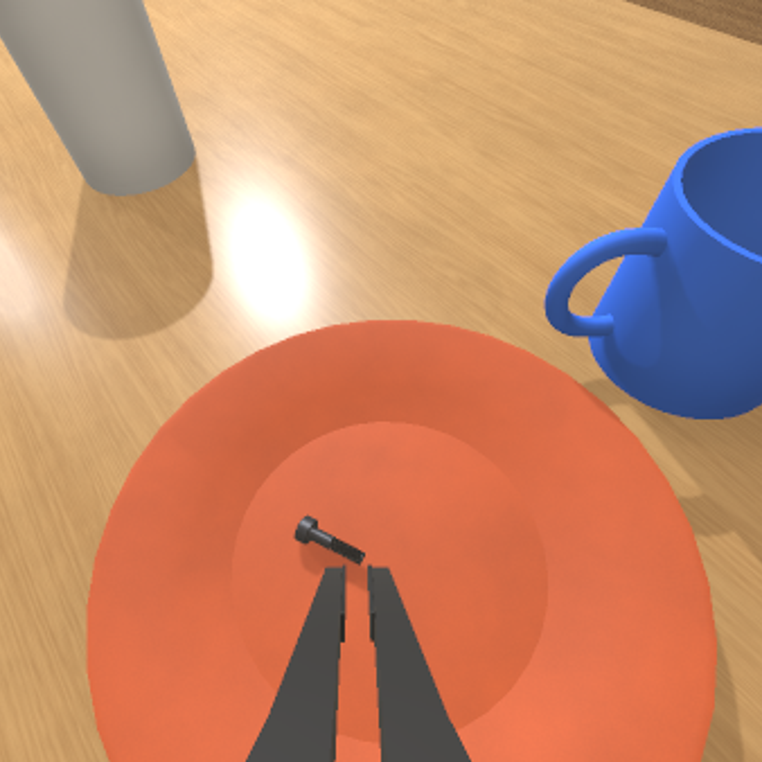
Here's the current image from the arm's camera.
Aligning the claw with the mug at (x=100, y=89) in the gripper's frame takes sixteen centimetres to the left and twenty-two centimetres up.
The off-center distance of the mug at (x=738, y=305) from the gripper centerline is fourteen centimetres to the right.
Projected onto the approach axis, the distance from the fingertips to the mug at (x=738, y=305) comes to four centimetres.
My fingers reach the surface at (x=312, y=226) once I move three centimetres to the left, fourteen centimetres up and twenty centimetres forward.
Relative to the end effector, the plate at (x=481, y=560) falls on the right.
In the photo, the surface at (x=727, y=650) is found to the right of the gripper.
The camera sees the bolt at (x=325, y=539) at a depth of nineteen centimetres.
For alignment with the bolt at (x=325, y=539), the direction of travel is left.
